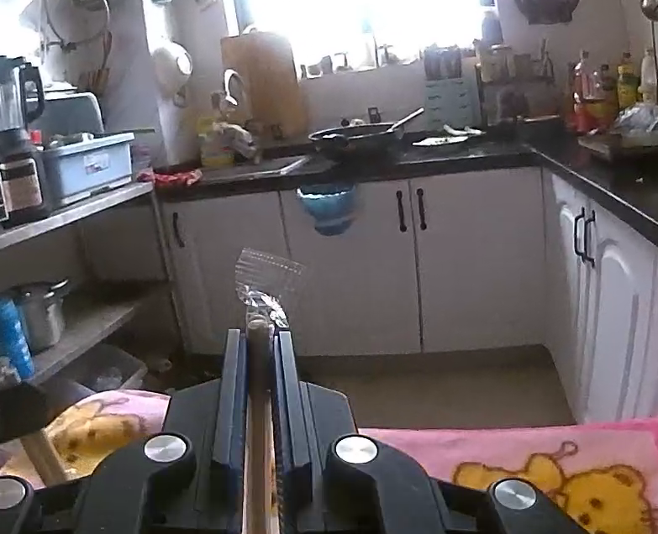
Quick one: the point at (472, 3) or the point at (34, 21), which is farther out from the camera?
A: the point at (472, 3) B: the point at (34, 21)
A
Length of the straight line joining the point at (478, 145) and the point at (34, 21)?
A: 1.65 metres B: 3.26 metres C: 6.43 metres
A
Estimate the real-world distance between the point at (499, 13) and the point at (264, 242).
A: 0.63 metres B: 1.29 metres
B
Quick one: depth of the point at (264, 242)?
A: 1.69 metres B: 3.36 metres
A
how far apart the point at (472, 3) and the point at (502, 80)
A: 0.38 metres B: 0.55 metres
A
